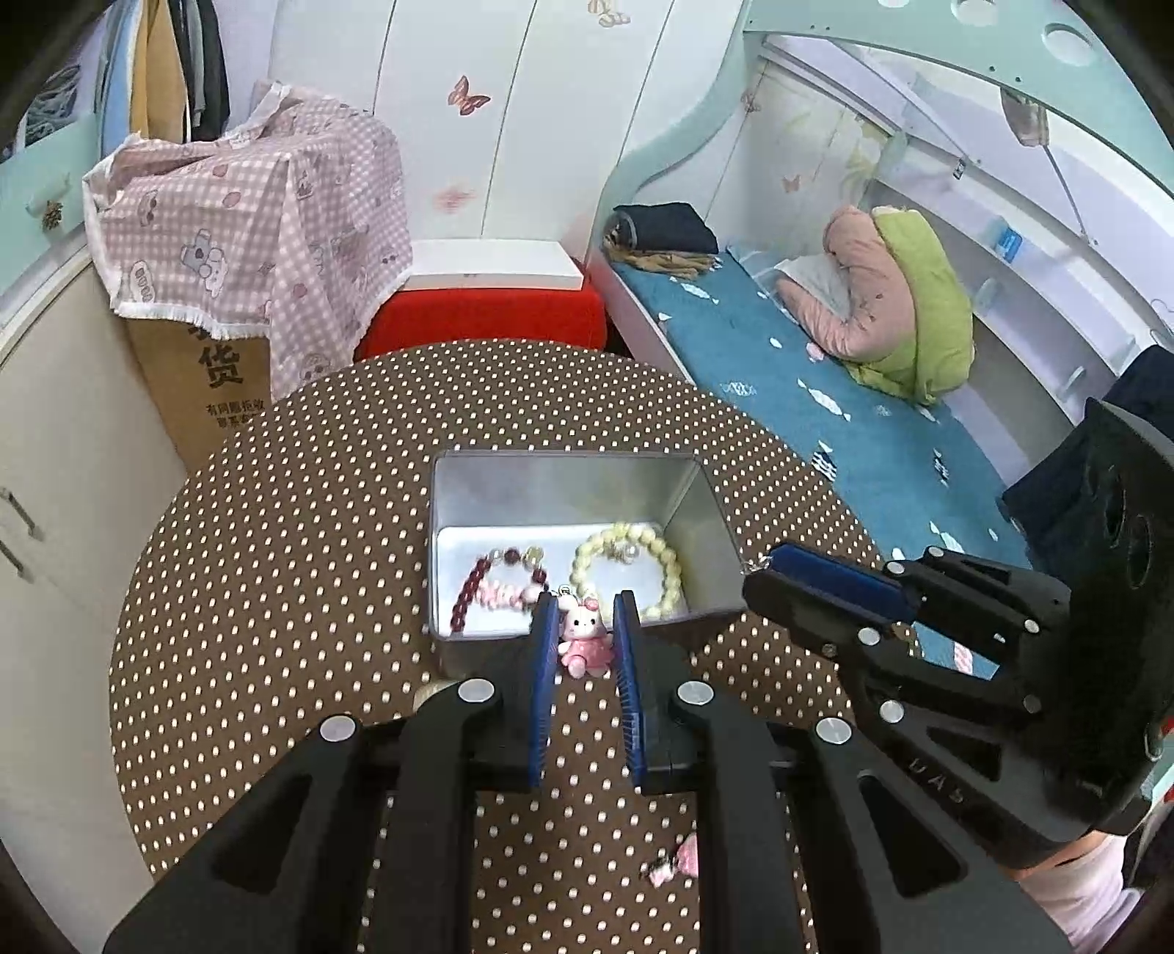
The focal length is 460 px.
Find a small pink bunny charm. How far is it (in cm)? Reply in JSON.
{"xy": [585, 650], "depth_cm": 12.2}
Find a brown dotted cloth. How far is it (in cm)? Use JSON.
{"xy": [275, 607], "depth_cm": 20.4}
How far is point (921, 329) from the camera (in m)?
1.030
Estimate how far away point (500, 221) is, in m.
1.296
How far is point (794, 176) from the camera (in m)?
1.327
